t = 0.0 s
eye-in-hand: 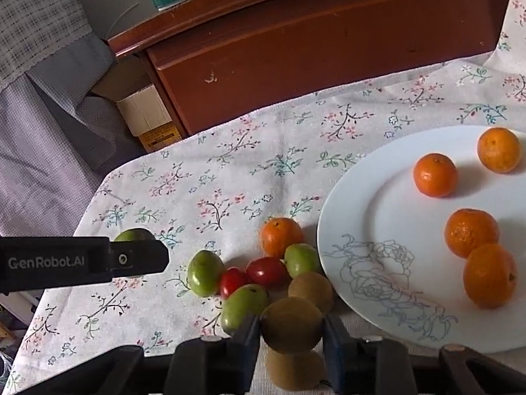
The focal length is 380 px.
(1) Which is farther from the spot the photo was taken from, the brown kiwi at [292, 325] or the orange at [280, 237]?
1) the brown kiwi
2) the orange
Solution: 2) the orange
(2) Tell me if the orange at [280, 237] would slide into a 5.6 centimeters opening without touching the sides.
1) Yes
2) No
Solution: 1) Yes
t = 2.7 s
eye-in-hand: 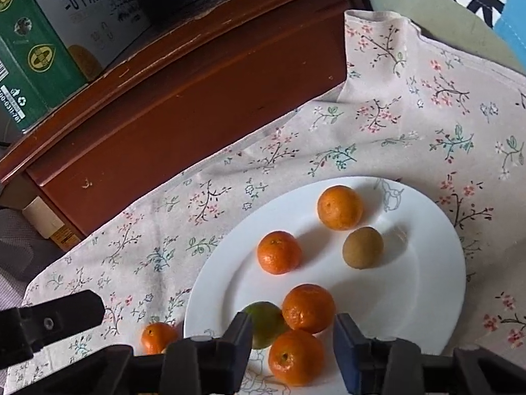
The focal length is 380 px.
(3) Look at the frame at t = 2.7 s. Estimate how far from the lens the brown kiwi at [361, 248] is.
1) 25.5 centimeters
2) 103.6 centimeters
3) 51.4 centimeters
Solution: 1) 25.5 centimeters
